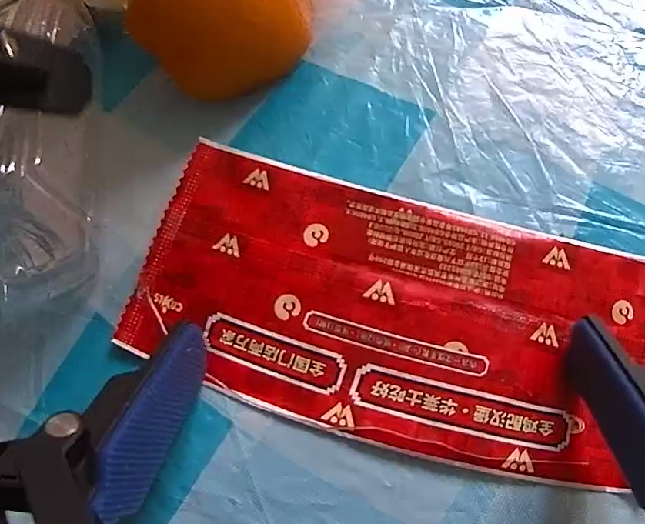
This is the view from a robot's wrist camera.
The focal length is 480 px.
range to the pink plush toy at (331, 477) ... No pink plush toy in view
real distance the point at (395, 148) to the point at (510, 178) ... 3.8 cm
